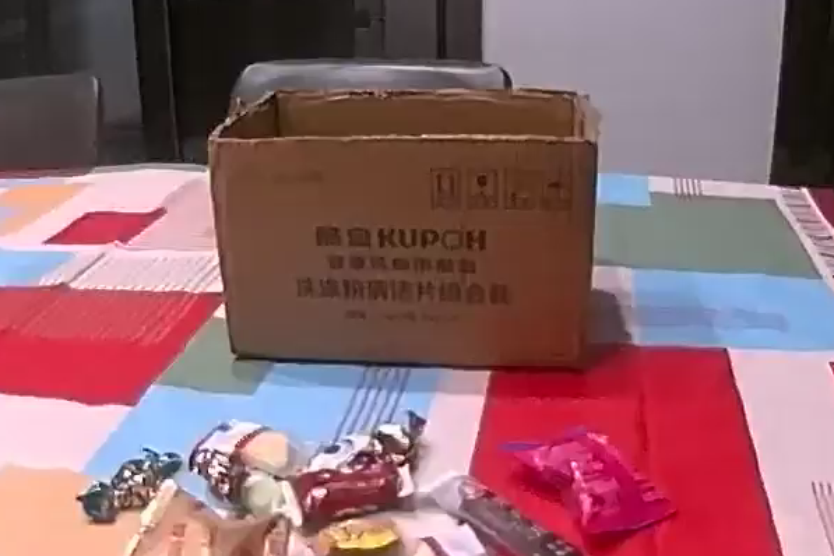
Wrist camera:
Q1. How wide is the box at (386, 224) from the gripper's point of view? A rough figure will do.
A1. approximately 231 millimetres

Q2. How long would a straight line from the pink wrapper at (580, 464) to the box at (386, 224) be? A rough figure will do.
A2. approximately 187 millimetres

Q3. Looking at this photo, what's the depth of the box at (386, 224)? A rough figure will do.
A3. approximately 507 millimetres

